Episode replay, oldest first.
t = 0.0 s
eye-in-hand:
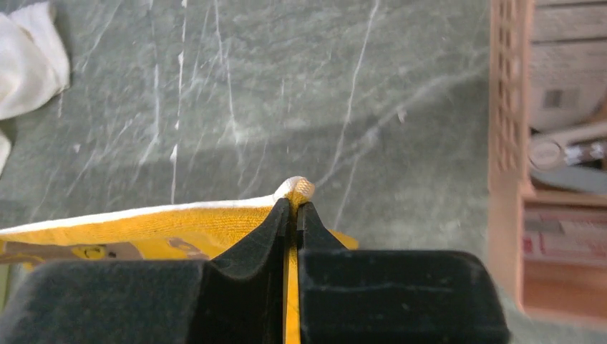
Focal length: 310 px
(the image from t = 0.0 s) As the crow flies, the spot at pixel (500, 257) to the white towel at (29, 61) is 63.1 cm.
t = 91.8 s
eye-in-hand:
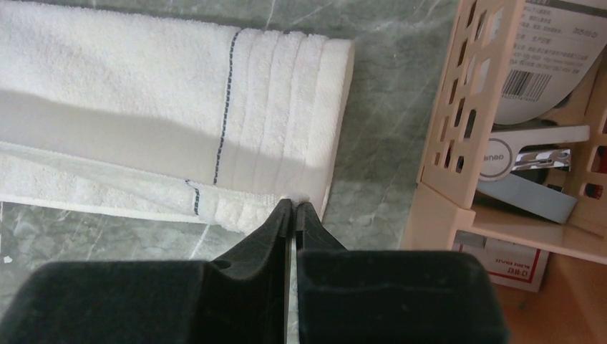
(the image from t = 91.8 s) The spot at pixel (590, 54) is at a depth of 16.2 cm.
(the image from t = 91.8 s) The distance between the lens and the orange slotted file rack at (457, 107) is 15.7 cm.
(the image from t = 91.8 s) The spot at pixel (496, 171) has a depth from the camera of 16.5 cm.
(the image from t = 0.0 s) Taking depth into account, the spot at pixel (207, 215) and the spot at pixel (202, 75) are 24.0 cm apart.
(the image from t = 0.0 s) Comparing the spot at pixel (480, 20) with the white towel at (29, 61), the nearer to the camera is the spot at pixel (480, 20).
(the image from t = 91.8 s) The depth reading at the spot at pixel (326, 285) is 3.2 cm.
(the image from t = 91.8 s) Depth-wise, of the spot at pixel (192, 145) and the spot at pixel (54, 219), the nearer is the spot at pixel (192, 145).
